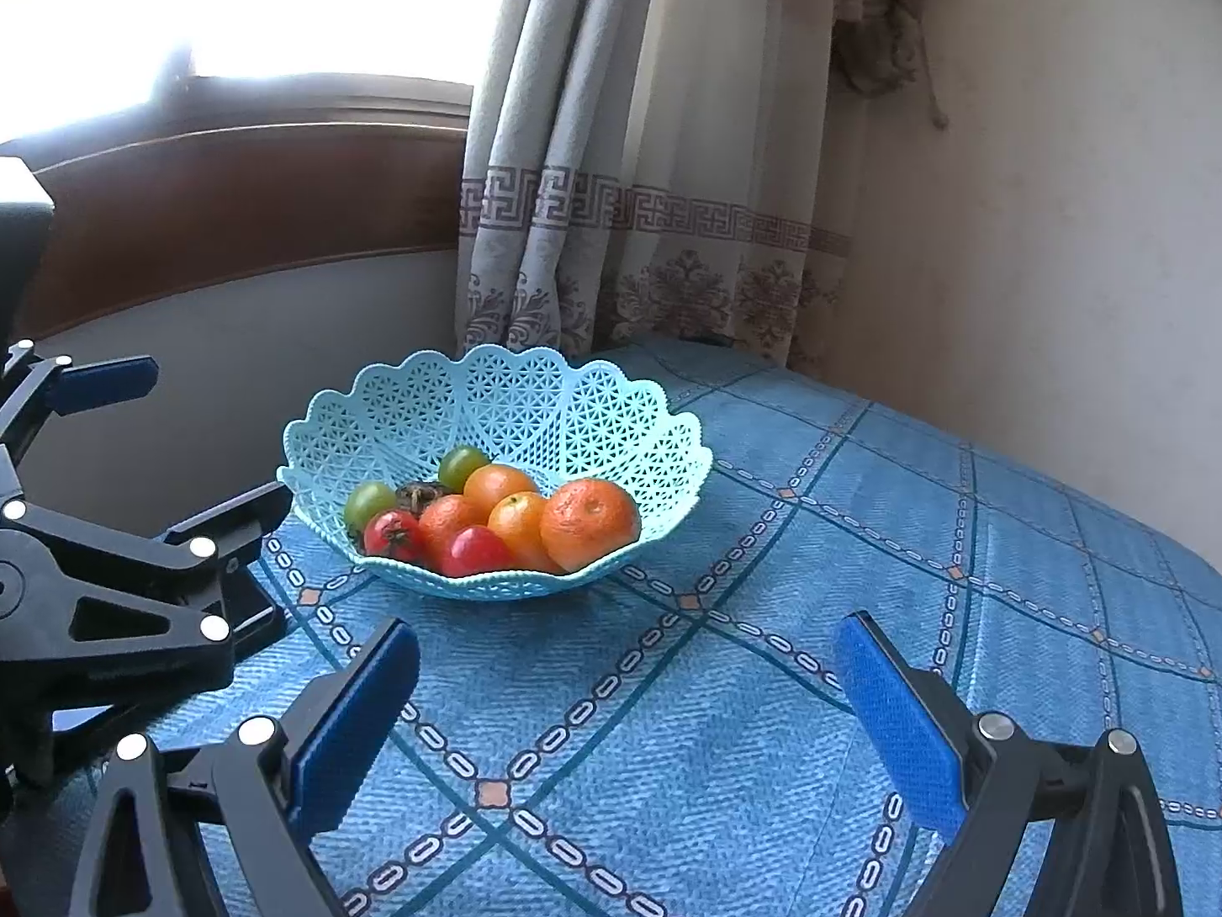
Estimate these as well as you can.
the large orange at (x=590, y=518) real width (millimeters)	38
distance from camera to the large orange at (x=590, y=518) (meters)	0.190
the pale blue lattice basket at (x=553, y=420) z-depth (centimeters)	33.4
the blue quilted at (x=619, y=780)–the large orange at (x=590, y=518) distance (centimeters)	9.6
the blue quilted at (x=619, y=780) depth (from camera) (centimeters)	15.7
